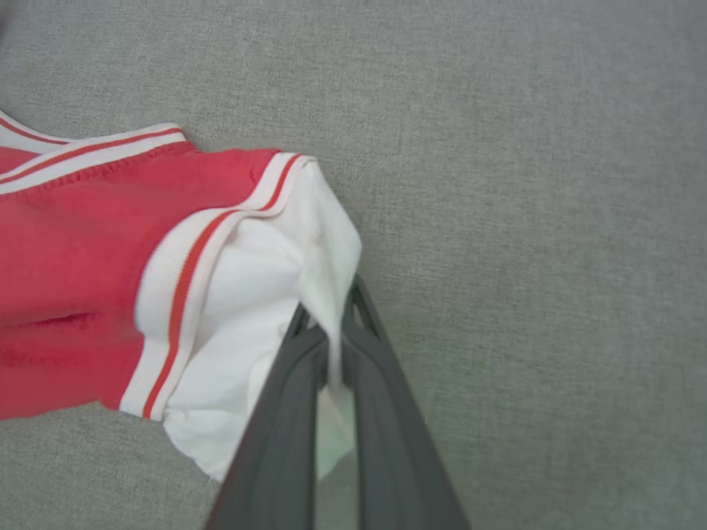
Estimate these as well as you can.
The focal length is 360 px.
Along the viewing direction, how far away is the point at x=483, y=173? 18.1 cm.
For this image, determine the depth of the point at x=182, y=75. 19.4 cm.
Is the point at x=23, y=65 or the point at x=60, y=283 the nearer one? The point at x=60, y=283.
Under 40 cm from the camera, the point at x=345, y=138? Yes.
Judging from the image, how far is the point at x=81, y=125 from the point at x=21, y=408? 14.9 cm.
